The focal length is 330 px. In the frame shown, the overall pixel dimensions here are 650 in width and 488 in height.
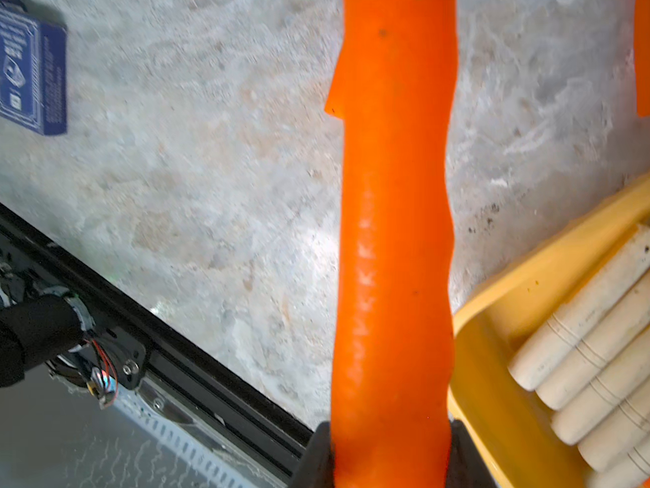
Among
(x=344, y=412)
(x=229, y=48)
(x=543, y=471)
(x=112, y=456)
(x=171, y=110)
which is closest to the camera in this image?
(x=344, y=412)

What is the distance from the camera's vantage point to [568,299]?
20.3cm

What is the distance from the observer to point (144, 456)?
18.16 inches

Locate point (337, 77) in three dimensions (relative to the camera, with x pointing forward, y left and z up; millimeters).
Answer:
(253, -11, 115)

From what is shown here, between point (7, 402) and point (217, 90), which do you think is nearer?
point (217, 90)

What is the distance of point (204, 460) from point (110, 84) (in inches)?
14.92

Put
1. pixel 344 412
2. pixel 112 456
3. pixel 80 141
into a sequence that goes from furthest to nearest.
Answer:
pixel 112 456 > pixel 80 141 > pixel 344 412

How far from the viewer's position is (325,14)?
246 millimetres

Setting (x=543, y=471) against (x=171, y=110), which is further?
(x=171, y=110)

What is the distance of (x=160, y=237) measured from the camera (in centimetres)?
36.5

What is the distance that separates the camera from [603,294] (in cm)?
18.5

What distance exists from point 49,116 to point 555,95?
1.409ft

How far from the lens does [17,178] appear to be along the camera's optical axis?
426mm

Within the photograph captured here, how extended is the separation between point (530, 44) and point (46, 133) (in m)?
0.419

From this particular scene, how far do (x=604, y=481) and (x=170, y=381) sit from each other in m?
0.428

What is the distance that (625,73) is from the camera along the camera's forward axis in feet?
0.579

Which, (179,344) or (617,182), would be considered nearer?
(617,182)

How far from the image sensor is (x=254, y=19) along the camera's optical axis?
0.270m

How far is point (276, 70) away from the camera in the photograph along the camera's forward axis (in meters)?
0.272

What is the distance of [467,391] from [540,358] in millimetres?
57

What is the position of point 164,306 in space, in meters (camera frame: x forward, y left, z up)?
(0.387, 0.162, -0.061)

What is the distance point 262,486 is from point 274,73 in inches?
15.56

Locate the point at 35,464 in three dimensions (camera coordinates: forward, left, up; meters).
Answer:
(0.570, 0.409, -0.298)
